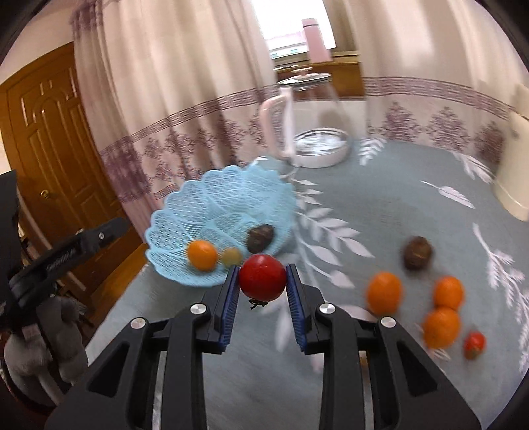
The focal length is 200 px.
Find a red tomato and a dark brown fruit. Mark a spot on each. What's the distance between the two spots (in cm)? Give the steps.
Red tomato: pixel (261, 275), depth ≈ 10.7 cm
Dark brown fruit: pixel (261, 235), depth ≈ 25.2 cm
Difference in the image plane ≈ 1.0 cm
Depth difference = 25.2 − 10.7 = 14.5 cm
Distance = √(difference in the image plane² + depth difference²) = √(1.0² + 14.5²) = 14.5 cm
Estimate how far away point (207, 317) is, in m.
0.072
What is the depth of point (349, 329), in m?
0.060
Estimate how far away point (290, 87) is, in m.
0.326
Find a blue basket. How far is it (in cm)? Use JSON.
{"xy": [217, 208], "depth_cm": 34.7}
